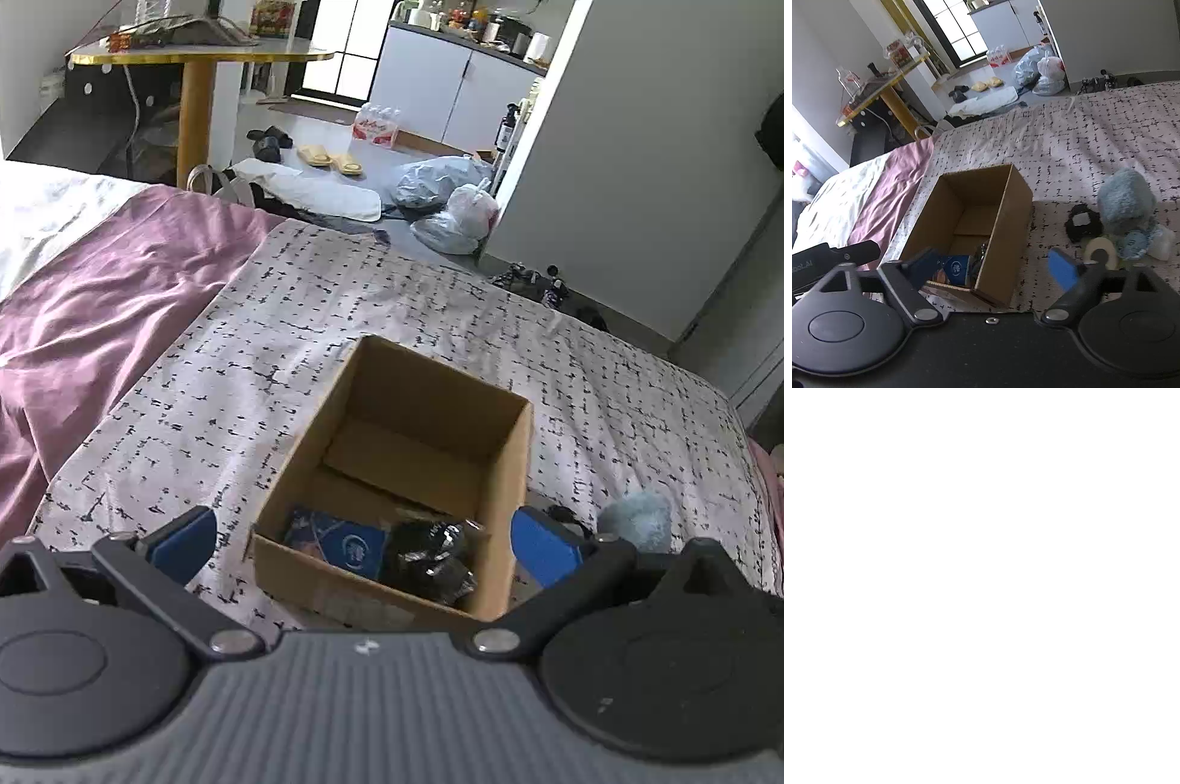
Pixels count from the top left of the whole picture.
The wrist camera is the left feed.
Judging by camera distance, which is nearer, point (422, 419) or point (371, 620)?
point (371, 620)

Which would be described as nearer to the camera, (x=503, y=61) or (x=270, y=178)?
(x=270, y=178)

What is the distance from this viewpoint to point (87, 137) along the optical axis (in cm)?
84.6

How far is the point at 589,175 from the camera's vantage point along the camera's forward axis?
1.27 meters

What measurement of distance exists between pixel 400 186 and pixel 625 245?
87.5 centimetres

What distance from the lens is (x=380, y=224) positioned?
161.1 cm

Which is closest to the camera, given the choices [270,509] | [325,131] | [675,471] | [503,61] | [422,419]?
[270,509]

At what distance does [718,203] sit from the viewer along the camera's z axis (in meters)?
1.17

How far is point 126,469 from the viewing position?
0.32 meters

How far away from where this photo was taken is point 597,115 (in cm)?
111.7

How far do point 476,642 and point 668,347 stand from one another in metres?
1.94

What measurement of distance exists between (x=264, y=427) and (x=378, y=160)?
2.08 metres

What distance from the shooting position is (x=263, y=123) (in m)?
2.18

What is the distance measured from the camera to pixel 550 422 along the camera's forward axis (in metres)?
0.50

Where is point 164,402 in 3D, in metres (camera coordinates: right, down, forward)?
(-0.209, 0.008, 0.374)

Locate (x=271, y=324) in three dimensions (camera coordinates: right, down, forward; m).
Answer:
(-0.137, -0.078, 0.496)

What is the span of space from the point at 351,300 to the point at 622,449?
38.7cm
